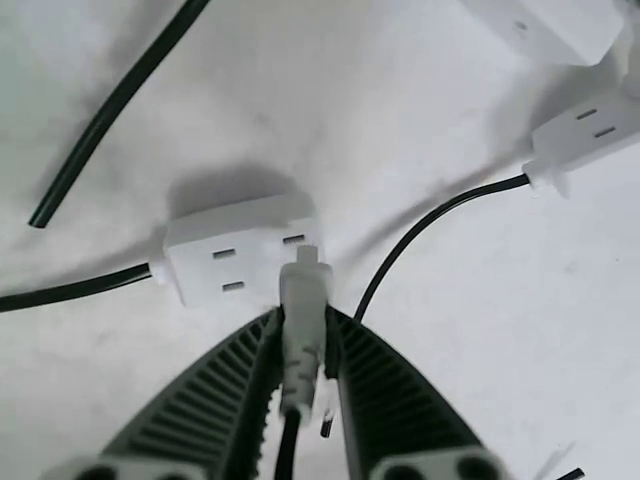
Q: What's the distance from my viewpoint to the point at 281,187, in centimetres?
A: 16.7
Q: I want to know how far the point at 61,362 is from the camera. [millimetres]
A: 173
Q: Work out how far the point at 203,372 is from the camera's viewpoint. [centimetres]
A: 9.8
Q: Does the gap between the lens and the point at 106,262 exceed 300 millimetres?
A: no
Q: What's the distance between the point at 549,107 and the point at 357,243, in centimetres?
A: 8.8
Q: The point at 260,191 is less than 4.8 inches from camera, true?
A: no
